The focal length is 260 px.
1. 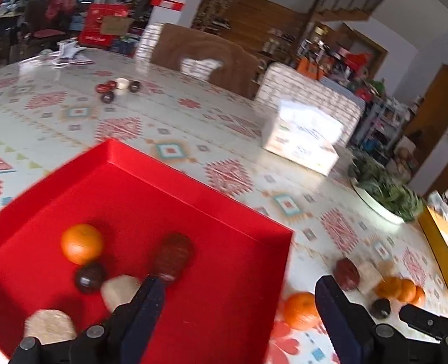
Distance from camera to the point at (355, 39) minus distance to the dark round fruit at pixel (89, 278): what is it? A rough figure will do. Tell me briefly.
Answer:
Looks like 140 inches.
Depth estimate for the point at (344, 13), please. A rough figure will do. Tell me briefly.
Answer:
I'd estimate 143 inches.
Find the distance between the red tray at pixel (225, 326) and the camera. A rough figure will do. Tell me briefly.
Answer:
Maybe 7 inches.
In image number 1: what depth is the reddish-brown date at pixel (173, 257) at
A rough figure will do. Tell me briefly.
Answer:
Roughly 8 inches.
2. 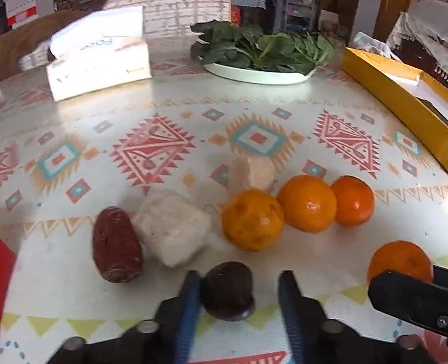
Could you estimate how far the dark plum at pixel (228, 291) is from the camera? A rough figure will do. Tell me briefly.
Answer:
4 inches, roughly.
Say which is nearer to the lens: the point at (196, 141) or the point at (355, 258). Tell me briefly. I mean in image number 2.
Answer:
The point at (355, 258) is closer.
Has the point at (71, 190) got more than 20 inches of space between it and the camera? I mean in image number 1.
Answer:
No.
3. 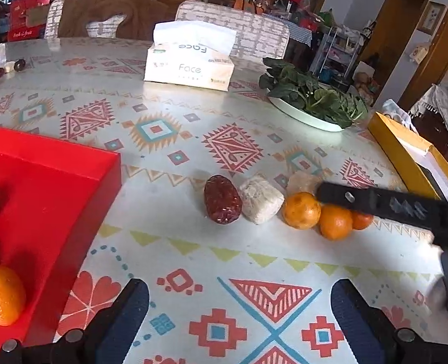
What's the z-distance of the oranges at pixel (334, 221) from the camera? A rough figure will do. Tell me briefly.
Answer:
8 inches from the camera.
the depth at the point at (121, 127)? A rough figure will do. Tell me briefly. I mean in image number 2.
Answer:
9 inches from the camera.
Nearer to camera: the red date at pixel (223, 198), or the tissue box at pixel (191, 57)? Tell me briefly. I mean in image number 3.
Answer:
The closer one is the red date.
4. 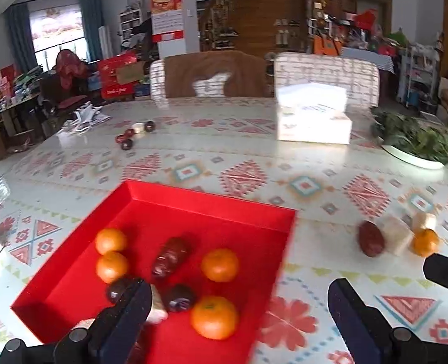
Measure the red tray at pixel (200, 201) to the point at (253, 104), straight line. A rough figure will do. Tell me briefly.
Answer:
approx 18 inches
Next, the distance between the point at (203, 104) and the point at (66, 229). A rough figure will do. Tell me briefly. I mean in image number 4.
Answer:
Just about 21 inches.
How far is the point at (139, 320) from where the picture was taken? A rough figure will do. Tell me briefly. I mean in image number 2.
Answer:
Looks like 4 inches.
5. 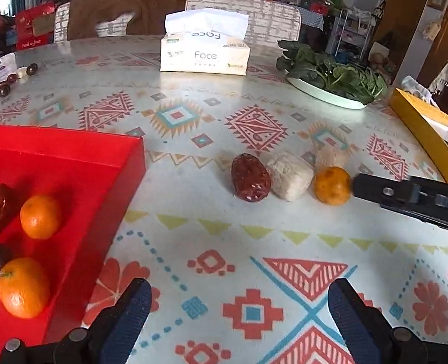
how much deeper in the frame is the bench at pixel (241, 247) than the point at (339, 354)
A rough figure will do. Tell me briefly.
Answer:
2 inches farther.
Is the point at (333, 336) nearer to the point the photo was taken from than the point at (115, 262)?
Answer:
Yes.
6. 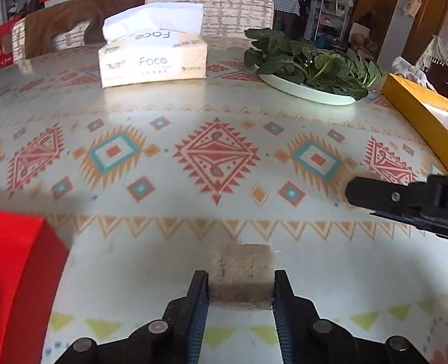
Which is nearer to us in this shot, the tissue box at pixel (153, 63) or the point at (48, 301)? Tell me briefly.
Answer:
Going with the point at (48, 301).
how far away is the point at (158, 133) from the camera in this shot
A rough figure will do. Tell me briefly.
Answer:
I'd estimate 9 inches.
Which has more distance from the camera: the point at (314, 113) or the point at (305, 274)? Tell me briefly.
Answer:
The point at (314, 113), by depth.
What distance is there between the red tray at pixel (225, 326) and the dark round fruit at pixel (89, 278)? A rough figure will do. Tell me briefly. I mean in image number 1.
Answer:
roughly 4 inches
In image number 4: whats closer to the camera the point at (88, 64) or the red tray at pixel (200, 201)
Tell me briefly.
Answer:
The red tray at pixel (200, 201) sits closer.
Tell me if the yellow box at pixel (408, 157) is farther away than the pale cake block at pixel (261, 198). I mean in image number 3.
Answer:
Yes.
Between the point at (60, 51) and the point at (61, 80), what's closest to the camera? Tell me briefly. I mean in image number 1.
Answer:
The point at (61, 80) is closer to the camera.
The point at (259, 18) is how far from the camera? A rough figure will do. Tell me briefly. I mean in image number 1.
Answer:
Maybe 139 inches.
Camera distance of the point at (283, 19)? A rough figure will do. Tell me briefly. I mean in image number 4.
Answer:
About 129 inches.
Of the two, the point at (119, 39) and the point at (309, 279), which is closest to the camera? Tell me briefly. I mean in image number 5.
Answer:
the point at (309, 279)
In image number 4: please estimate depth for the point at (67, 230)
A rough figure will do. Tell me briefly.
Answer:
Depth: 13 inches.
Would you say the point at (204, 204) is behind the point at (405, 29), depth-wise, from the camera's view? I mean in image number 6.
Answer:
No.
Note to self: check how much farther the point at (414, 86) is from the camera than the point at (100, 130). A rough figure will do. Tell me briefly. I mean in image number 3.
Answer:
Just about 69 inches.
